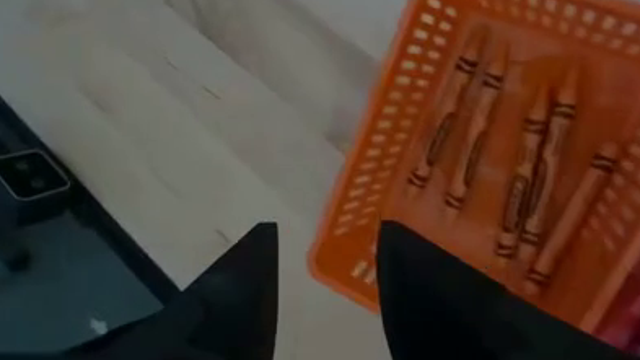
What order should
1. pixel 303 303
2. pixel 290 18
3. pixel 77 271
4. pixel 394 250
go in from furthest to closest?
pixel 77 271 → pixel 303 303 → pixel 290 18 → pixel 394 250

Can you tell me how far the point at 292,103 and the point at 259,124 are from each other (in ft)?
0.082

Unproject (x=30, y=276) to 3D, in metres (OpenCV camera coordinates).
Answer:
(-0.931, 0.309, 1.650)

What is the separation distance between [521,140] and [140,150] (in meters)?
0.236

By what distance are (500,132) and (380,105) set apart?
0.068 meters

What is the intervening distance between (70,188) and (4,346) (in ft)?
5.780

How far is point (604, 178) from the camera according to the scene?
0.243 metres

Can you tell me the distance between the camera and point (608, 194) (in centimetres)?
24.0

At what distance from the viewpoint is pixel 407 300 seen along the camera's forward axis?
0.089 metres

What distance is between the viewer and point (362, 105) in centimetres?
28.5

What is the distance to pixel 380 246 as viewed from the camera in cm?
10.6

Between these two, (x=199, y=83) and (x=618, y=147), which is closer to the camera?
(x=618, y=147)

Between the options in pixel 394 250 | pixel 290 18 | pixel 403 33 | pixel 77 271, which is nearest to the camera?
pixel 394 250

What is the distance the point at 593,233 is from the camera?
0.244m

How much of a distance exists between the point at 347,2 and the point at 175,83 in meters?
0.124

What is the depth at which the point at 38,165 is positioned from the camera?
0.360 metres

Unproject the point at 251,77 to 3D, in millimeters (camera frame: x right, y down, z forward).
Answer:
(-41, -61, 308)

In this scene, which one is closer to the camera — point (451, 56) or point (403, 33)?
point (403, 33)

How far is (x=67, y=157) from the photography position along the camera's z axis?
0.379m

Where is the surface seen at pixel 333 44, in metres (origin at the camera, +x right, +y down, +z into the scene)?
(0.007, -0.074, 0.286)

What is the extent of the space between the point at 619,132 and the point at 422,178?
0.088 meters

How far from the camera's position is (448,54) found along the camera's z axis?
0.257m
